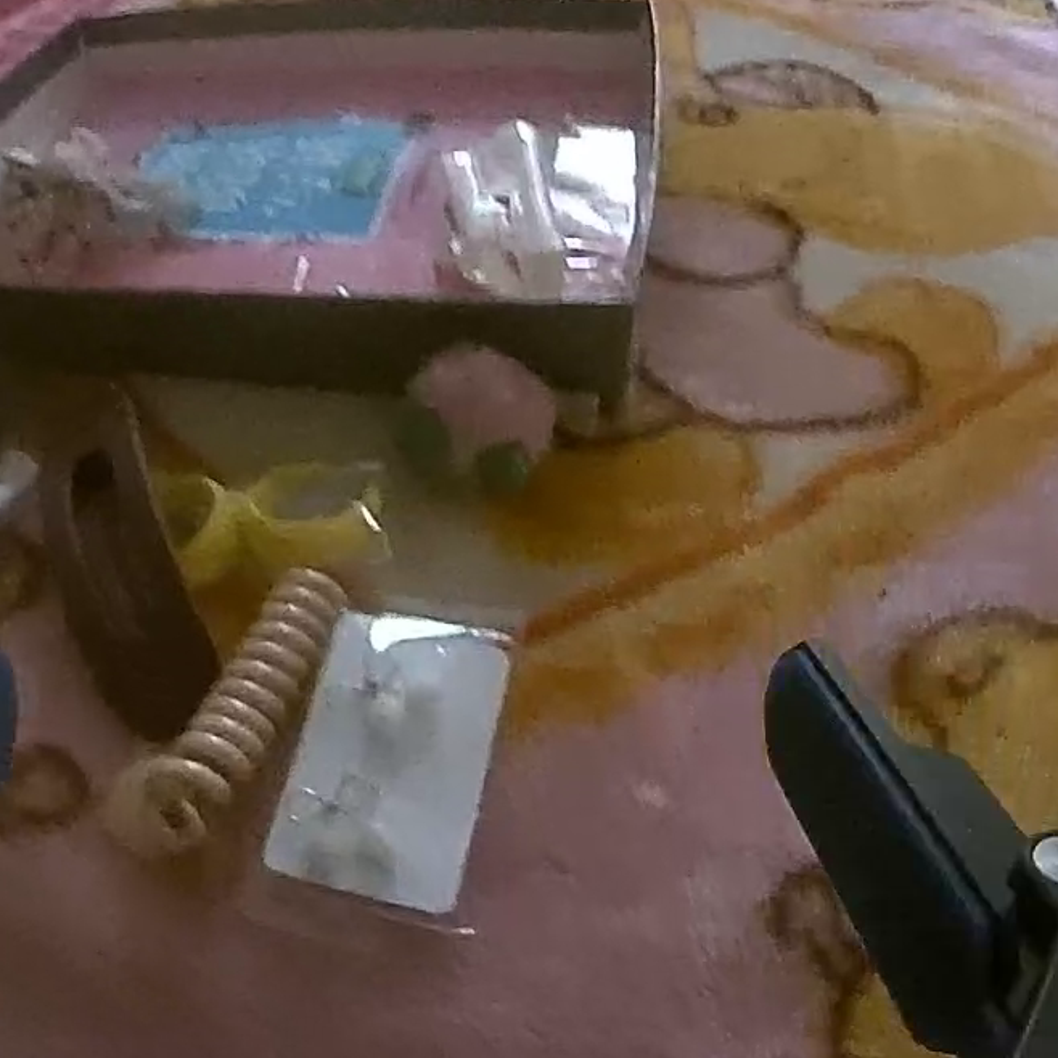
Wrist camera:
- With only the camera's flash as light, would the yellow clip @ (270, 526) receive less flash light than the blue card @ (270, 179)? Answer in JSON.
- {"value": "no"}
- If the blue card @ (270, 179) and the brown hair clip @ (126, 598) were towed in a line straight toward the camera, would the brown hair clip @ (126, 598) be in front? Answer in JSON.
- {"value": "yes"}
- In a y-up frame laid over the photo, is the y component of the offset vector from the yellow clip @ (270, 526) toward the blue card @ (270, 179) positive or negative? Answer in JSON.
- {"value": "positive"}
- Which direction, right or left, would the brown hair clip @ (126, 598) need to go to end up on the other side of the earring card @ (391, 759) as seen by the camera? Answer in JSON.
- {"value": "right"}
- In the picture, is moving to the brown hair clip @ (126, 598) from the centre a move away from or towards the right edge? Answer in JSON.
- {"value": "away from"}
